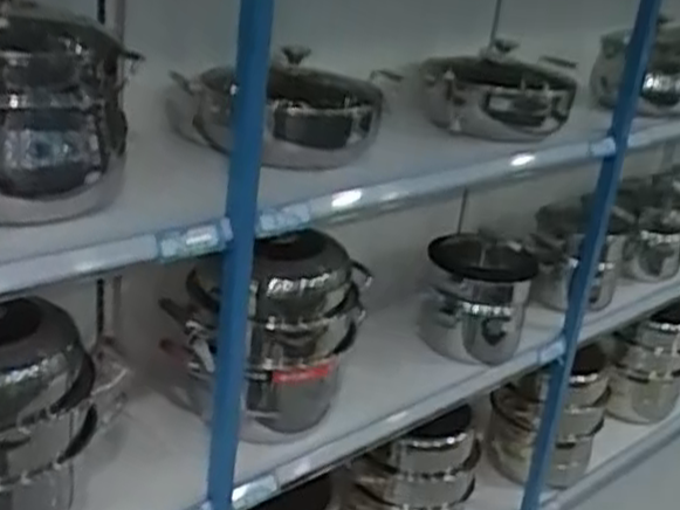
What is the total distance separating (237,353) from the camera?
4.422 ft

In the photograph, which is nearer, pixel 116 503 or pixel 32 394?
pixel 32 394

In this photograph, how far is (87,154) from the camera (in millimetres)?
1075

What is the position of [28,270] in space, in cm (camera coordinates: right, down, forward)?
(-35.8, 1.8, 103.2)

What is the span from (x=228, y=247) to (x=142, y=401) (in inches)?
19.76

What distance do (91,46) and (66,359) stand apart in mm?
396

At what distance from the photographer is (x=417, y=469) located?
6.097ft

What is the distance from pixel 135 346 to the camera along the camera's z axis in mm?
1459

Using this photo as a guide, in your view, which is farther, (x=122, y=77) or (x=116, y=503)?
(x=116, y=503)

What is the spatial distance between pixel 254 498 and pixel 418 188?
0.57 meters

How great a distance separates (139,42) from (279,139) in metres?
0.30

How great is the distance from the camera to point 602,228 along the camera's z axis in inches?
75.14

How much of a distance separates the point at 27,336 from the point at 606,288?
129.2cm

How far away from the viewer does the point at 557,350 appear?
1905 millimetres

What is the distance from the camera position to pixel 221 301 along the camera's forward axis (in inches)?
52.36

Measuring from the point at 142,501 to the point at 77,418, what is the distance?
0.21 metres

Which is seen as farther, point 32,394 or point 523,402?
point 523,402

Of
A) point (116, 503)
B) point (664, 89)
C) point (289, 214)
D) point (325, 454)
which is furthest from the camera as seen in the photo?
point (664, 89)

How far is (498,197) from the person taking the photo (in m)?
2.17

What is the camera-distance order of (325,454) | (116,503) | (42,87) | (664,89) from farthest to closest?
(664,89) > (325,454) > (116,503) > (42,87)

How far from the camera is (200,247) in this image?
1.14m

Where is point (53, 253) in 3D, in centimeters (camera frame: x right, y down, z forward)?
(-33.3, -0.2, 104.3)

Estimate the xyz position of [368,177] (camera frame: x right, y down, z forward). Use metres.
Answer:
(0.044, -0.123, 1.414)
